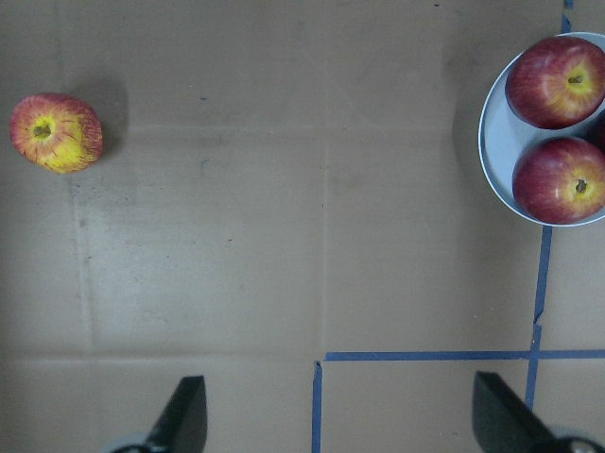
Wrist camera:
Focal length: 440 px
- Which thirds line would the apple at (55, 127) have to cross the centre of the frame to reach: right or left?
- right
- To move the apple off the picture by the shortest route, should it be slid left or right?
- left
